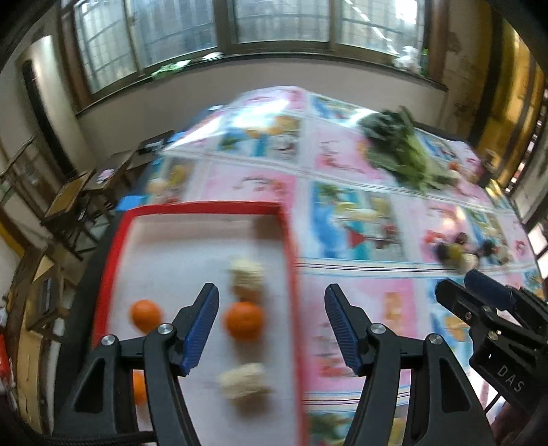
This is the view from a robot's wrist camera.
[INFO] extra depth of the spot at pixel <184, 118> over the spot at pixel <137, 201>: 32.6 in
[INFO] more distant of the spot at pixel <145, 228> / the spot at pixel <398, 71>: the spot at pixel <398, 71>
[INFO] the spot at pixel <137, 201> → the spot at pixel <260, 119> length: 9.1 in
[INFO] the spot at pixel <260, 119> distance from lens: 12.6 in
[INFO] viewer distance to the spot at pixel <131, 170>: 34.2 in
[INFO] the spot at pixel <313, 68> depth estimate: 32.8 in
